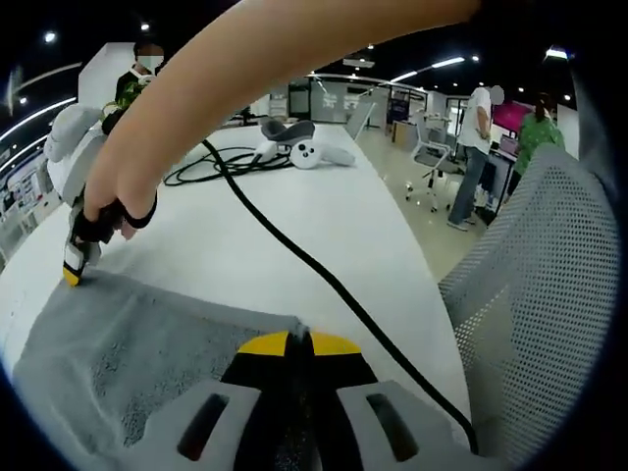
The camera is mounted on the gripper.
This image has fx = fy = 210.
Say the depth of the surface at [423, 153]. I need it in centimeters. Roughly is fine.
~195 centimetres

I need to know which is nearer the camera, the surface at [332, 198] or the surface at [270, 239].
the surface at [270, 239]

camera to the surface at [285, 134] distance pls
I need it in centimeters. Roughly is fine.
~52 centimetres

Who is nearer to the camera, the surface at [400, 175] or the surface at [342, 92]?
the surface at [400, 175]

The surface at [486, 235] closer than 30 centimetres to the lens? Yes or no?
yes

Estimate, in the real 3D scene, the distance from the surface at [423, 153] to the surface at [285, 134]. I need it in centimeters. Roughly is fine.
~210 centimetres

